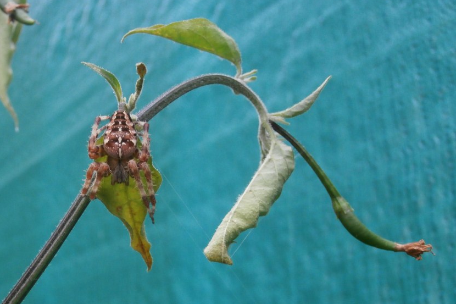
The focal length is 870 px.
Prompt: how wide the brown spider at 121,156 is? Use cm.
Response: about 1.3 cm

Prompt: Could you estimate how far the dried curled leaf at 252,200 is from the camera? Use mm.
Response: about 154 mm

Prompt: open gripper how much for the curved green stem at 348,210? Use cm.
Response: about 0.3 cm

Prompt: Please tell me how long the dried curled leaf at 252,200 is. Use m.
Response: about 0.025 m

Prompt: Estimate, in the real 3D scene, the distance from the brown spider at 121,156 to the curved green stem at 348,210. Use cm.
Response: about 4.8 cm

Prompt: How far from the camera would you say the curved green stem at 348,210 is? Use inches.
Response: about 6.3 in

